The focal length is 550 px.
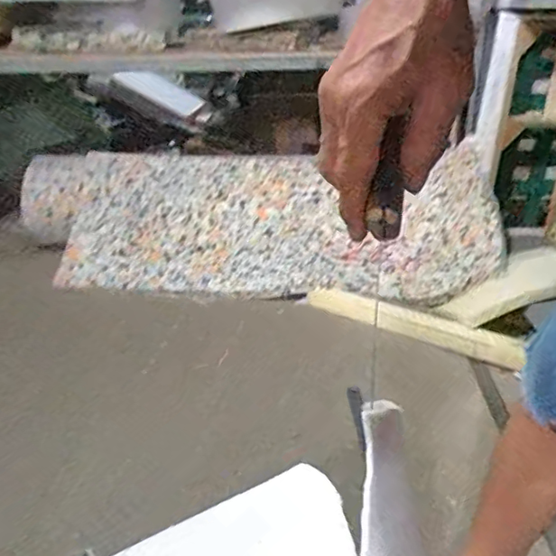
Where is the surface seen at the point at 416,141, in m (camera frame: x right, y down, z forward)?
(0.076, -0.075, 0.303)

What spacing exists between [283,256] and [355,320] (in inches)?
13.02

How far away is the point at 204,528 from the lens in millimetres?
256

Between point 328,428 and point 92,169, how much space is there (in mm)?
1144

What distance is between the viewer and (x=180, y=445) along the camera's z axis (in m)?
1.05

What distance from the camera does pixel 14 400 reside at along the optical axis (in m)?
1.14

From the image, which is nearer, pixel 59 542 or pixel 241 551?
pixel 241 551

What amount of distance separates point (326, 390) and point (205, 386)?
0.27 metres

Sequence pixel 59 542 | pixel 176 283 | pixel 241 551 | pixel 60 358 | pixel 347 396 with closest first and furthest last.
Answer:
pixel 241 551 → pixel 59 542 → pixel 347 396 → pixel 60 358 → pixel 176 283

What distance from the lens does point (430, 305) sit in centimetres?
143.0

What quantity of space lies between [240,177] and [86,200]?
1.602 feet

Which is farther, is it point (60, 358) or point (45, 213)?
point (45, 213)

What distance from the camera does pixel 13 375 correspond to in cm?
121.3

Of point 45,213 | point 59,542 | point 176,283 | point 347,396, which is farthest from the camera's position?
point 45,213

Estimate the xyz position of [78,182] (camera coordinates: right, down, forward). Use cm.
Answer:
(-62.7, -30.0, 174.1)

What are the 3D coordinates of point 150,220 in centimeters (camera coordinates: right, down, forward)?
(-39.6, -17.8, 171.1)

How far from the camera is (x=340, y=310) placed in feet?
4.83

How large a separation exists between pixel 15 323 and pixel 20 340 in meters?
0.07

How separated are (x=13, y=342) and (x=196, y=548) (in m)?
1.22

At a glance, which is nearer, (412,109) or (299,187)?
(412,109)

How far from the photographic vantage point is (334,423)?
109.5cm

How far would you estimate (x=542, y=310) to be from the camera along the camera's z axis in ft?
4.30

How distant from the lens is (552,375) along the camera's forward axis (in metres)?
0.48
